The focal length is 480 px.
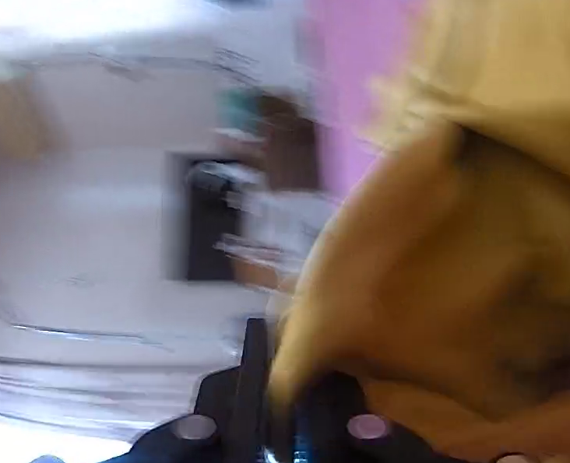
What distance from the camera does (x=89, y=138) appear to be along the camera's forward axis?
9.700 ft

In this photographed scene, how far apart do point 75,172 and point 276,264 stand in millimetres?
1671

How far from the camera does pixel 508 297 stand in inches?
4.49

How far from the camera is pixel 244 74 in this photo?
2343mm

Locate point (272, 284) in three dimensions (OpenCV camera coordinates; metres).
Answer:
(-0.060, 0.249, 2.230)

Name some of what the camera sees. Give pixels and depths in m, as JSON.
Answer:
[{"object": "yellow garment", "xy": [522, 206], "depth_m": 0.111}]

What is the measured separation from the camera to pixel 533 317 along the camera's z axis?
118mm

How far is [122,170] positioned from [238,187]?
3.234 feet

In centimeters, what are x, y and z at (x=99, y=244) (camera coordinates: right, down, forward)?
(-109.8, 8.9, 267.8)

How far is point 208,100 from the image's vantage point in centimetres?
266.2

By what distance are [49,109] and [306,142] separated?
166.0 cm

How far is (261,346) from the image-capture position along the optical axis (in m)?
0.10

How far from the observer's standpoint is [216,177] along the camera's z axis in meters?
2.44

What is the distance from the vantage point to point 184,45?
2300 millimetres

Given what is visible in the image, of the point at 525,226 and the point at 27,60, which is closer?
the point at 525,226

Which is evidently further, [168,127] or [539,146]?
[168,127]

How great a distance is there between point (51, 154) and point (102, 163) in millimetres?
429
